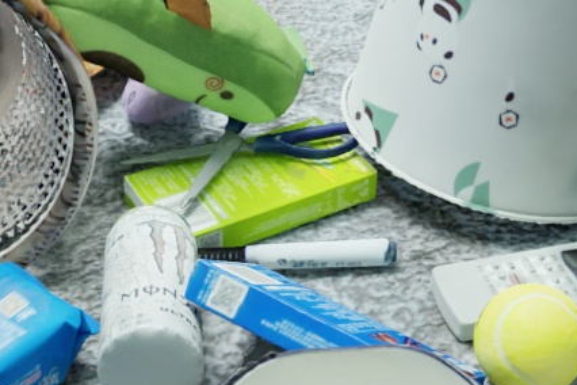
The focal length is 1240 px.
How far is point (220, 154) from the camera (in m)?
0.86
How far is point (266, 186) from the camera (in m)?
0.84
